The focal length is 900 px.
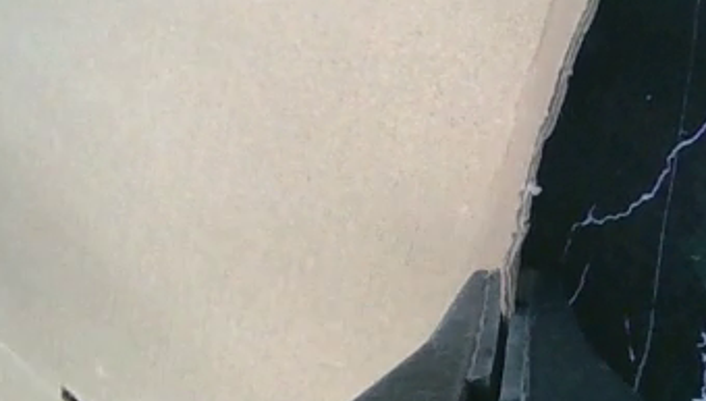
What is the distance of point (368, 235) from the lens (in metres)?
0.200

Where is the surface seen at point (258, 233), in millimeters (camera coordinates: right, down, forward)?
(-21, 8, 223)

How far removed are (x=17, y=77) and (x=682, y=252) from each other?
200 mm

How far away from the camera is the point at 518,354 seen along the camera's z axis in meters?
0.101

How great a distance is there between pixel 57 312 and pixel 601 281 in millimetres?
169

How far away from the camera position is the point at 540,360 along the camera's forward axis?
9.8cm

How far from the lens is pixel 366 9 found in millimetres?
192

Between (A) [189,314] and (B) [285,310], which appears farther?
(A) [189,314]

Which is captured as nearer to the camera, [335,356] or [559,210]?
[559,210]

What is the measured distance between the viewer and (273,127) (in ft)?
0.708

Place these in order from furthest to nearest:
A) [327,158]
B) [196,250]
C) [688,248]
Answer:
[196,250]
[327,158]
[688,248]

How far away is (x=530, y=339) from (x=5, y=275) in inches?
9.13

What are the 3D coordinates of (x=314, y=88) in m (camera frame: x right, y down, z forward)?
(-0.008, -0.025, 0.205)

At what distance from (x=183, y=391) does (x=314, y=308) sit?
0.057 m

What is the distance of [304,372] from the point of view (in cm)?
22.1

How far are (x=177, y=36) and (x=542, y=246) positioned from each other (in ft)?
0.349

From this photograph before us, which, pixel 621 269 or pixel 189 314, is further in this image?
pixel 189 314

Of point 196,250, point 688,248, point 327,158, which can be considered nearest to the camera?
point 688,248

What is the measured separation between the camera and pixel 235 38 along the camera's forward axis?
22.1cm

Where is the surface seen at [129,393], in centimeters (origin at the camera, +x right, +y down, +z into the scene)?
(-5.9, 5.3, 26.8)

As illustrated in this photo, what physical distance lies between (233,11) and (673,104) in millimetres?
106

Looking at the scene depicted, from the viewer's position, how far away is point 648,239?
0.580 feet

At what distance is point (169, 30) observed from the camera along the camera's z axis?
0.779 feet
